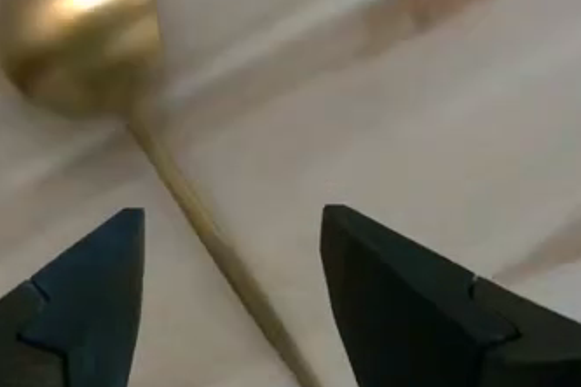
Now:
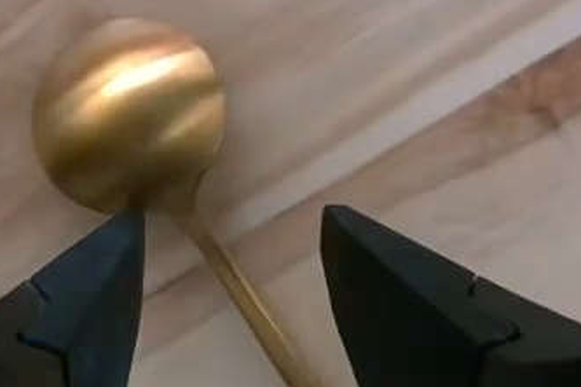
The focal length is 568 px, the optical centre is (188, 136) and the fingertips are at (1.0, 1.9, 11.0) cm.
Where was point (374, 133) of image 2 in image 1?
[286, 25]
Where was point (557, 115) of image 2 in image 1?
[431, 18]
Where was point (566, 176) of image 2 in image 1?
[433, 67]
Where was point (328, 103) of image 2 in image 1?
out of view
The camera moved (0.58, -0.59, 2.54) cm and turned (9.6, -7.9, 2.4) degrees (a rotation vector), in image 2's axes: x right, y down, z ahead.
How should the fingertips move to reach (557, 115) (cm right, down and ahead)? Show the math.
Same point in image 1: (431, 18)
Lens distortion: small
Corrected for the turn = (431, 18) rotated by (-9.6, 7.9, -2.4) degrees = (520, 98)
Shift in x = 520 − 557 = -37 px
Pixels from centre = 520 − 188 = 332 px
Depth = (focal length × move right − pixels from centre × move ahead) / shift = (568 × 0.58 − 332 × 2.54) / (-37) = (329.44 − 843.28) / (-37) = -513.84 / (-37) = 13.9 cm
Right of the camera = (x − centre x) × depth / focal length = (557 − 188) × 13.9 / 568 = 9.0 cm
Down from the camera = (y − centre y) × depth / focal length = (115 − 136) × 13.9 / 568 = -0.5 cm
From the fingertips = (right, down, depth) − fingertips = (9.0, -0.5, 13.9) − (1.0, 1.9, 11.0) = (8.0, -2.4, 2.9) cm
Between the fingers? no
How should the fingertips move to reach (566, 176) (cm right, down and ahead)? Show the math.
Same point in image 1: (433, 67)
Lens distortion: small
Corrected for the turn = (433, 67) rotated by (-9.6, 7.9, -2.4) degrees = (529, 149)
Shift in x = 529 − 566 = -37 px
Pixels from centre = 529 − 188 = 341 px
Depth = (focal length × move right − pixels from centre × move ahead) / shift = (568 × 0.58 − 341 × 2.54) / (-37) = (329.44 − 866.14) / (-37) = -536.7 / (-37) = 14.5 cm
Right of the camera ≈ 9.8 cm
Down from the camera ≈ 1.0 cm
From the fingertips = (right, down, depth) − fingertips = (9.8, 1.0, 14.5) − (1.0, 1.9, 11.0) = (8.8, -0.9, 3.5) cm
Between the fingers? no
